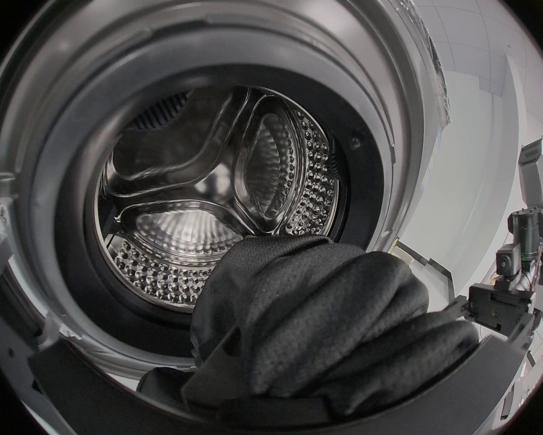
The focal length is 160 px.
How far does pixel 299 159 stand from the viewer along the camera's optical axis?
0.41 meters

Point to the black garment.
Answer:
(321, 322)

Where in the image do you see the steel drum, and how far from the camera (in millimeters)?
(226,190), 358 millimeters

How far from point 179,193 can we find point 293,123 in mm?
327

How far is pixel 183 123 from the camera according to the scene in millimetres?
260

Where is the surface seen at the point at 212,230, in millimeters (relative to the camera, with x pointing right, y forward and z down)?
(-161, 405, 35)

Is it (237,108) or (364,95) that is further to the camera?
(237,108)

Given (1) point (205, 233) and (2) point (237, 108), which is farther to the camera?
(1) point (205, 233)

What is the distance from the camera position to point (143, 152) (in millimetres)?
246

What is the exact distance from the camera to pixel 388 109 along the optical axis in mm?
93

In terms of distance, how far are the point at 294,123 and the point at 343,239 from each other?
31.5cm

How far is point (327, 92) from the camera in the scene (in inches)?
2.59

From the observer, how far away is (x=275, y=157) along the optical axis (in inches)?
15.93

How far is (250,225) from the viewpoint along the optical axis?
442mm

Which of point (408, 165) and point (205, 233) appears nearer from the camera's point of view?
point (408, 165)

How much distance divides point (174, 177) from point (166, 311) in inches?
9.93

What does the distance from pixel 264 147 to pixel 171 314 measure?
387mm

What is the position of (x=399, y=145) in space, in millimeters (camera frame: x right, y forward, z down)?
(130, 120, -74)

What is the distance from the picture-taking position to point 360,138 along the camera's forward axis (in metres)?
0.10
